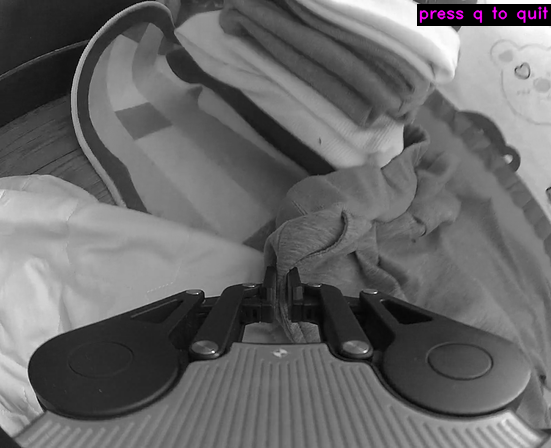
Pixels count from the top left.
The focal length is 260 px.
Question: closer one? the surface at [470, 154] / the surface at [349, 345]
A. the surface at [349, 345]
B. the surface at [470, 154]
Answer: A.

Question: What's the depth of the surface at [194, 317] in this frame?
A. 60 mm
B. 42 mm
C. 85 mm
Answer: C.

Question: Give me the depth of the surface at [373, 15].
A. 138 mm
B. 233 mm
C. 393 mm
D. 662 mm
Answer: A.

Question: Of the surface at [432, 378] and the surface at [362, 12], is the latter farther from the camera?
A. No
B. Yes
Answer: B.

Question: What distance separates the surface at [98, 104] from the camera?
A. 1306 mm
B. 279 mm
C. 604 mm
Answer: B.

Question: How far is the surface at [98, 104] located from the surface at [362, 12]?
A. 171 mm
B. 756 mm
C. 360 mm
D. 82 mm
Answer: C.

